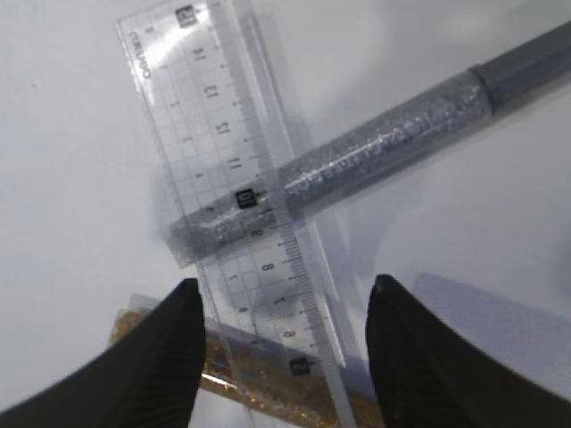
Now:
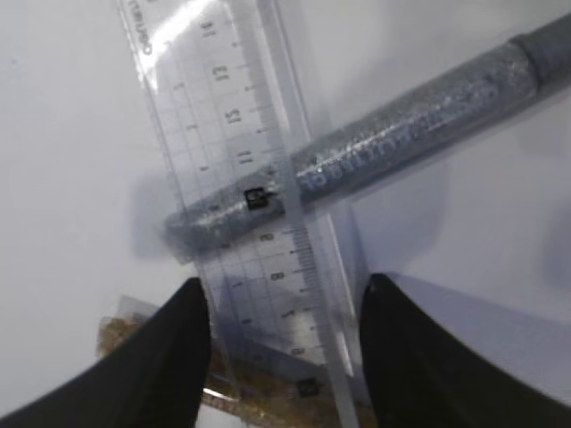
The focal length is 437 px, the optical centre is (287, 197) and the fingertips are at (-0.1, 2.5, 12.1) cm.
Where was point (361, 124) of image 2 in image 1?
[340, 139]
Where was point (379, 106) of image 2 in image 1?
[357, 123]
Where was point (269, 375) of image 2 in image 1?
[265, 357]
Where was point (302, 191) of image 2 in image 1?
[288, 194]
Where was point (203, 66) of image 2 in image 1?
[196, 86]
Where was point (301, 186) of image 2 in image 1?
[287, 191]
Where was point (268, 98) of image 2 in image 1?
[253, 111]
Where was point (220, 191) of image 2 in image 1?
[215, 195]
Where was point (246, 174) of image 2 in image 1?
[237, 179]
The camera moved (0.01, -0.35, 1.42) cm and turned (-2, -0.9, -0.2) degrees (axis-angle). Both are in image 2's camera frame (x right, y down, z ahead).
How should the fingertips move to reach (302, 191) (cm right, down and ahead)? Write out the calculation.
Match in image 1: (288, 194)
Lens distortion: small
Without the rotation = (288, 194) rotated by (2, 0.9, 0.2) degrees = (295, 179)
Parallax in y = 179 - 191 = -12 px
Pixels from centre = 179 - 197 = -18 px
Depth = (focal length · move down - pixels from centre · move ahead) / parallax = (437 · (-0.35) - (-18) · 1.42) / (-12) = (-152.95 - (-25.56)) / (-12) = -127.39 / (-12) = 10.6 cm
Right of the camera = (x - centre x) · depth / focal length = (302 - 287) · 10.6 / 437 = 0.4 cm
Down from the camera = (y - centre y) · depth / focal length = (191 - 197) · 10.6 / 437 = -0.1 cm
From the fingertips = (right, down, depth) - fingertips = (0.4, -0.1, 10.6) - (-0.1, 2.5, 12.1) = (0.5, -2.6, -1.5) cm
Between the fingers? no
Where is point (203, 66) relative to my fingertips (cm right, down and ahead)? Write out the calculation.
Match in image 1: (196, 86)
Lens distortion: small
Without the rotation = (196, 86) rotated by (2, 0.9, 0.2) degrees = (203, 70)
Parallax in y = 70 - 66 = 4 px, too small to triangulate
Depth by eye ≈ 11.3 cm
Right of the camera = (x - centre x) · depth / focal length = (203 - 287) · 11.3 / 437 = -2.2 cm
Down from the camera = (y - centre y) · depth / focal length = (66 - 197) · 11.3 / 437 = -3.4 cm
From the fingertips = (right, down, depth) - fingertips = (-2.2, -3.4, 11.3) - (-0.1, 2.5, 12.1) = (-2.1, -5.9, -0.8) cm
Between the fingers? no
